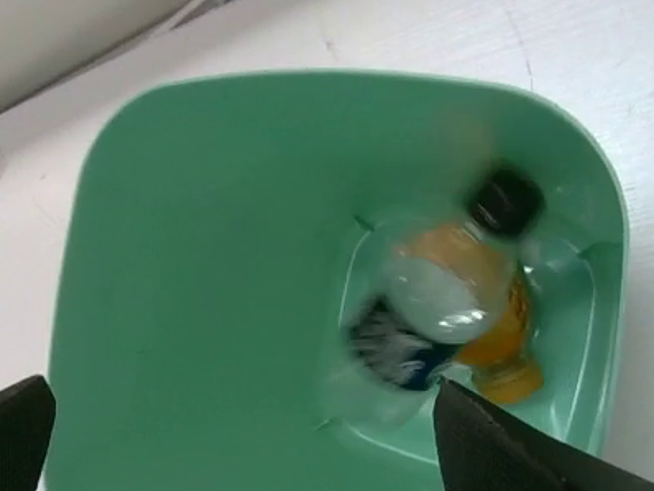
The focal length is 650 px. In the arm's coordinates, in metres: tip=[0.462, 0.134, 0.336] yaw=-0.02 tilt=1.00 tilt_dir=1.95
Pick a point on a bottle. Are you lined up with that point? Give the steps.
Bottle: pixel (411, 340)
Where the gripper would land if lowered straight down: (507, 349)
Offset right in the image ≈ -0.020 m
Offset up in the image ≈ 0.008 m
Image right, in the arm's axes = (cos(yaw), sin(yaw)) = (cos(-0.02), sin(-0.02)) = (1.000, -0.020)
Image up, in the arm's axes = (-sin(yaw), cos(yaw)) = (0.020, 1.000)
Move = offset right · image right + offset up · image up = -0.020 · (1.000, -0.020) + 0.008 · (0.020, 1.000) = (-0.020, 0.008) m
New position = tip + move = (0.462, 0.134) + (-0.020, 0.008) = (0.442, 0.142) m
Distance to move = √((-0.020)² + 0.008²) = 0.022 m
Lined up (within 0.02 m)? 0.022 ≥ 0.02, so no
